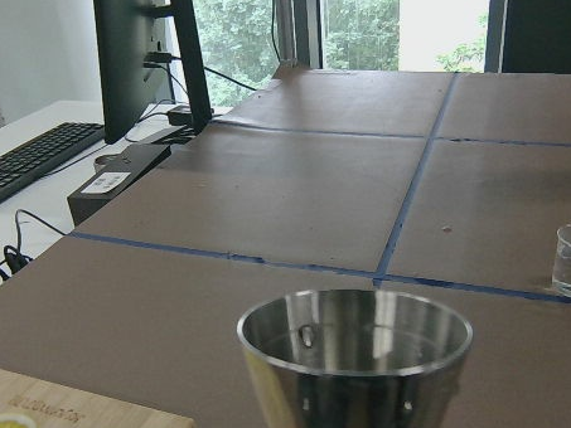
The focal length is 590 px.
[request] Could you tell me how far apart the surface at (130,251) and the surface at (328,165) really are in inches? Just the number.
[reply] 12.8
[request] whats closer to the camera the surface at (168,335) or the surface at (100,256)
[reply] surface at (168,335)
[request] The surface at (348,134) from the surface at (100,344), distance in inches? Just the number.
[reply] 22.7
